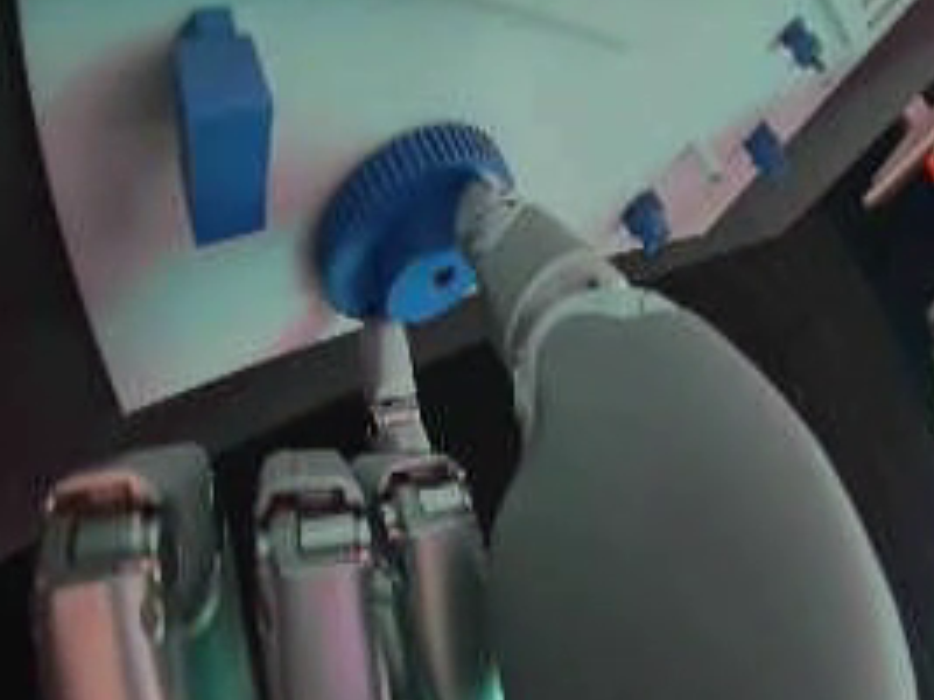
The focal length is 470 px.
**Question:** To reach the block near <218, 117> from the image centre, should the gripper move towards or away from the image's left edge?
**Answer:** Towards

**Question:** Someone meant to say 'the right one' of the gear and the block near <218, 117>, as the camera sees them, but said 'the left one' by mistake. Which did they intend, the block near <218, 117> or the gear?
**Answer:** The gear

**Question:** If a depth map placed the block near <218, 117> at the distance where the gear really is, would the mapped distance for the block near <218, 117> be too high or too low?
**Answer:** Too high

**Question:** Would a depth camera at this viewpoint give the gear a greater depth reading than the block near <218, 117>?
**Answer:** Yes

